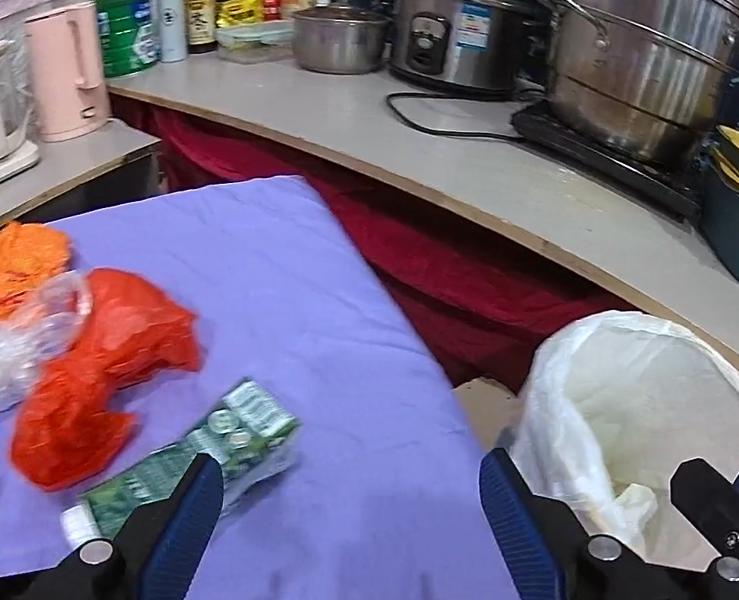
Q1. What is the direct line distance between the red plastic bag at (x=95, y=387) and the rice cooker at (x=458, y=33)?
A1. Around 70.4 cm, point to point.

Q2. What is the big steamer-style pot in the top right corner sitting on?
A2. A flat black cooktop

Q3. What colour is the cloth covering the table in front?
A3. Purple

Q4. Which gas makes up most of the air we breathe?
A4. Nitrogen

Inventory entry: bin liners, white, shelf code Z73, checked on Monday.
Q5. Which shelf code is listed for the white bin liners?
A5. The shelf code listed is Z73.

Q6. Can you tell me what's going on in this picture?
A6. A robot's gripper is over a cloth-covered table with a green carton and some plastic bags on it, beside a lined bin and a kitchen counter with pots and appliances.

